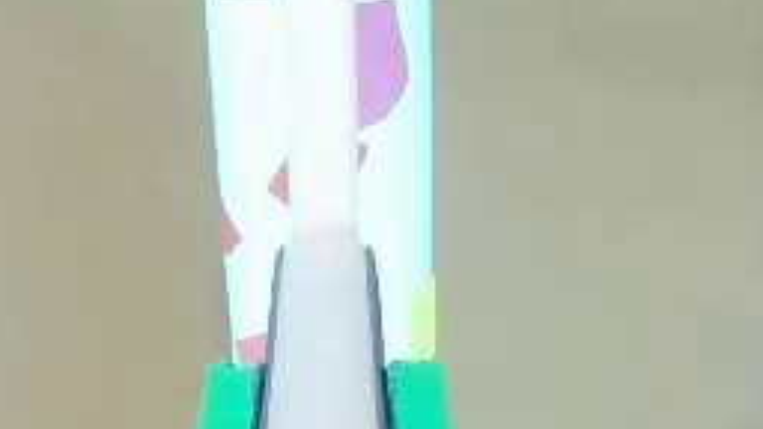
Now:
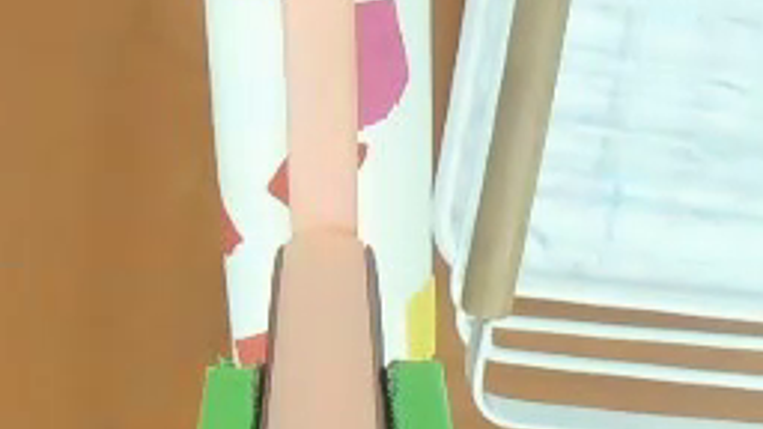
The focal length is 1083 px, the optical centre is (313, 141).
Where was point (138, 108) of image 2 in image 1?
[124, 105]
